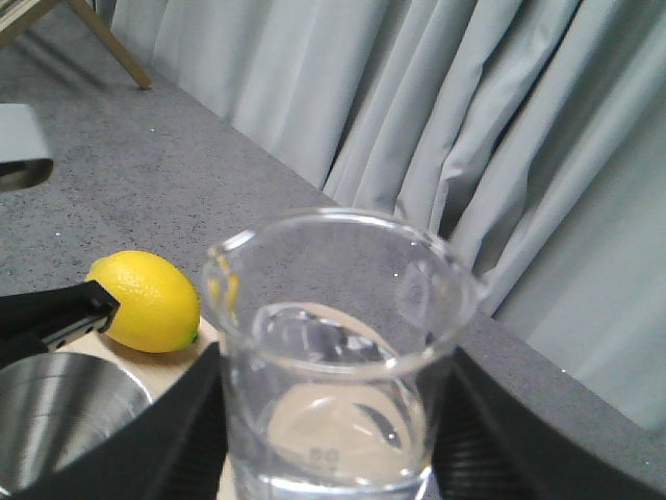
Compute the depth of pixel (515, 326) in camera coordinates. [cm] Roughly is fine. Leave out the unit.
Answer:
65
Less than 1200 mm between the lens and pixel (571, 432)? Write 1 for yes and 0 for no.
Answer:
1
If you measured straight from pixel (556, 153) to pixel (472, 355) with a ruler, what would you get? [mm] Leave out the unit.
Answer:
238
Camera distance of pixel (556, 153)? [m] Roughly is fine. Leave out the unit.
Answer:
0.56
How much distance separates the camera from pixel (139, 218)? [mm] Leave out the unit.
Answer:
531
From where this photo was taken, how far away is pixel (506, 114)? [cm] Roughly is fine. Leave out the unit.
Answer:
55
